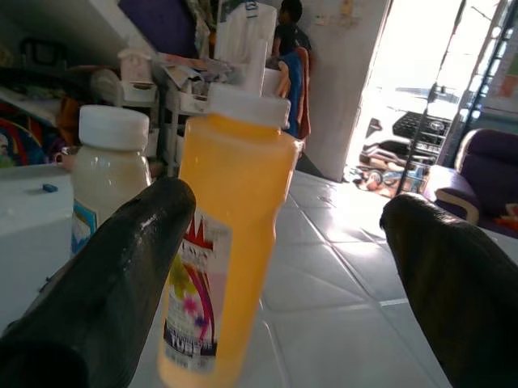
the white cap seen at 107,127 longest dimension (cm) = 3.9
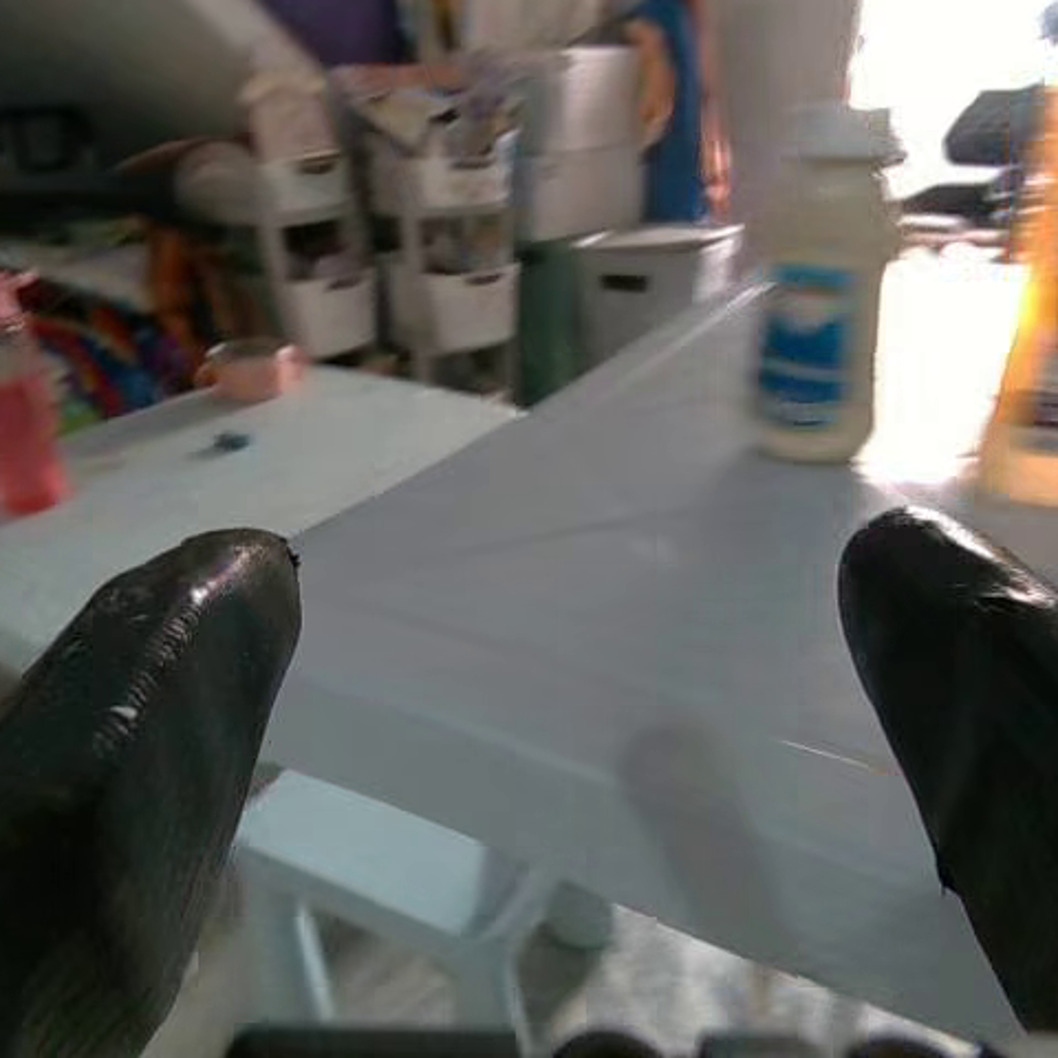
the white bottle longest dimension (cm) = 14.1
